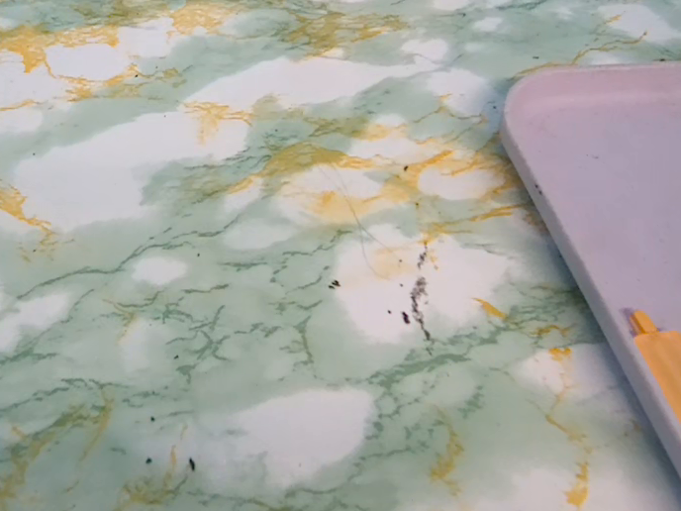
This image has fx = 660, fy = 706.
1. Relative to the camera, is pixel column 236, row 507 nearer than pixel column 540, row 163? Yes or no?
yes
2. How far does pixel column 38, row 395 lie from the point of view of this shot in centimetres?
about 19.1 centimetres
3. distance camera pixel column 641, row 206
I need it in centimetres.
about 27.2 centimetres
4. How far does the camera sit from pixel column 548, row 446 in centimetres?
about 21.4 centimetres
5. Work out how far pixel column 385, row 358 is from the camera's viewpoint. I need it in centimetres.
about 22.1 centimetres
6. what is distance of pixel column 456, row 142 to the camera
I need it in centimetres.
about 28.2 centimetres
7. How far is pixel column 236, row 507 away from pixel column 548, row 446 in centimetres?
about 8.9 centimetres
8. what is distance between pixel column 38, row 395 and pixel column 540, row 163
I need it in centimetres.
about 19.7 centimetres
